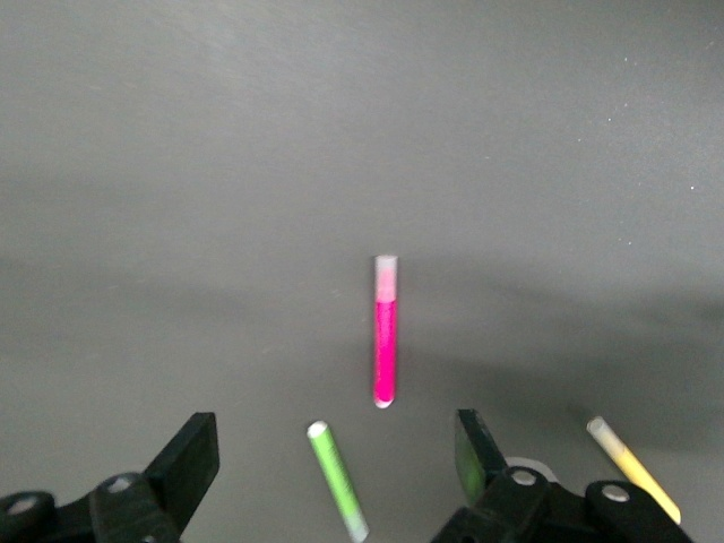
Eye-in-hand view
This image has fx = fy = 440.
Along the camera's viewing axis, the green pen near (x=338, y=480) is 0.400 meters out.
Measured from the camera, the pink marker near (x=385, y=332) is 0.359 meters away.
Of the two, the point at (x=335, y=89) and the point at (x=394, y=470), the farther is the point at (x=394, y=470).
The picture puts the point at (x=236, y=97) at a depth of 0.321 meters.
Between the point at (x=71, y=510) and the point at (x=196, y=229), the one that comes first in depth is the point at (x=71, y=510).
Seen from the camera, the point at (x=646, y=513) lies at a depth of 0.092 meters.
